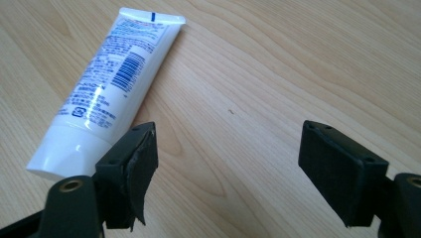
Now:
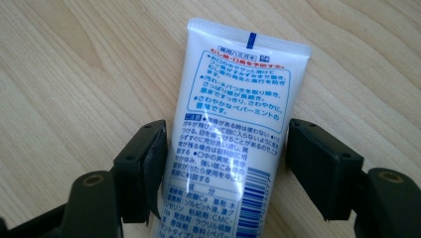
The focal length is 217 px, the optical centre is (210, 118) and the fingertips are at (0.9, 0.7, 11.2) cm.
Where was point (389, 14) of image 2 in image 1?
[235, 7]
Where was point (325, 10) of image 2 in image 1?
[200, 6]
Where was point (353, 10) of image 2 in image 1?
[216, 6]
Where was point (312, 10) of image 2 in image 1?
[192, 6]
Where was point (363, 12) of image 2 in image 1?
[221, 6]
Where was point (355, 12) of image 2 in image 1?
[217, 6]
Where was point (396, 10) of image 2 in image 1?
[239, 5]
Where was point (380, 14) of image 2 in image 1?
[230, 7]
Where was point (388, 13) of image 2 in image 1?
[235, 6]
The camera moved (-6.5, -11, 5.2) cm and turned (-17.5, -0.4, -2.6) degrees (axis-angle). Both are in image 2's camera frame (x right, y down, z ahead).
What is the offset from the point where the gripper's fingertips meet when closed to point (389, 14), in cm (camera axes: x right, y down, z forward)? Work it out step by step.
In image 1: (235, 7)
Lens distortion: small
With the camera's turn undone = (235, 7) rotated by (17.5, 0.4, 2.6) degrees = (251, -94)
Shift in x = 251 - 389 = -138 px
Pixels from centre = 251 - 210 = 41 px
Depth = (focal length * move right - pixels from centre * move ahead) / shift = (217 * (-6.5) - 41 * 5.2) / (-138) = (-1410.5 - 213.2) / (-138) = -1623.7 / (-138) = 11.8 cm
Right of the camera ~ 9.9 cm
Down from the camera ~ -5.7 cm
From the fingertips = (right, down, depth) - fingertips = (9.9, -5.7, 11.8) - (0.9, 0.7, 11.2) = (9.0, -6.4, 0.6) cm
Would closing now pinch that exact spot? no
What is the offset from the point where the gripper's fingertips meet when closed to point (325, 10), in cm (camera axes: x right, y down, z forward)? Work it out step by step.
In image 1: (200, 6)
Lens distortion: small
With the camera's turn undone = (200, 6) rotated by (17.5, 0.4, 2.6) degrees = (207, -98)
Shift in x = 207 - 325 = -118 px
Pixels from centre = 207 - 210 = -3 px
Depth = (focal length * move right - pixels from centre * move ahead) / shift = (217 * (-6.5) - (-3) * 5.2) / (-118) = (-1410.5 - (-15.6)) / (-118) = -1394.9 / (-118) = 11.8 cm
Right of the camera = (x - centre x) * depth / focal length = (325 - 210) * 11.8 / 217 = 6.3 cm
Down from the camera = (y - centre y) * depth / focal length = (10 - 118) * 11.8 / 217 = -5.9 cm
From the fingertips = (right, down, depth) - fingertips = (6.3, -5.9, 11.8) - (0.9, 0.7, 11.2) = (5.4, -6.6, 0.6) cm
Would closing now pinch that exact spot? no
